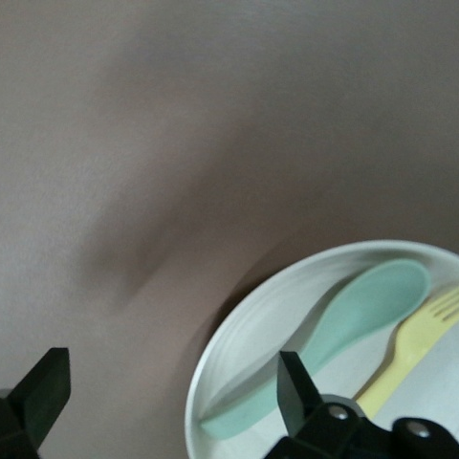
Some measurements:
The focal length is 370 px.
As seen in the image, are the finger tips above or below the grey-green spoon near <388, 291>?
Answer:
Below
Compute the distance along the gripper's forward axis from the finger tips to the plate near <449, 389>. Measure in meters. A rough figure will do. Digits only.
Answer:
0.07
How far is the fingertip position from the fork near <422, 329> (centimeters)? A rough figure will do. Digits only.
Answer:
15
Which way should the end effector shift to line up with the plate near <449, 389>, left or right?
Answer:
right
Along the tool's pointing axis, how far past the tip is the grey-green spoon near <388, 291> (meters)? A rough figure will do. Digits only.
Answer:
0.04
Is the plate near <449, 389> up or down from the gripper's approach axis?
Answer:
down
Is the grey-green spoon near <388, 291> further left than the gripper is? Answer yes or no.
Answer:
No
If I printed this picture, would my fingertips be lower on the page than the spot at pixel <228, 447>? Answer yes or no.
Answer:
No
